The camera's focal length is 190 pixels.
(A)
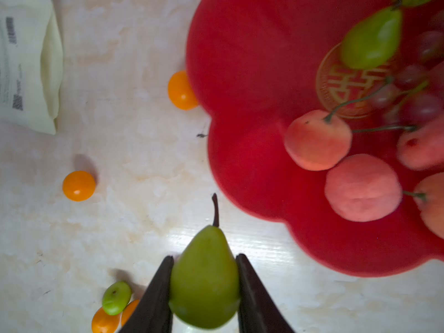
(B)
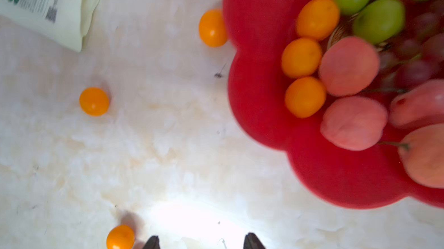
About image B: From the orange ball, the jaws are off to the right as seen in the photo.
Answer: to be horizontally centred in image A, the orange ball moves right.
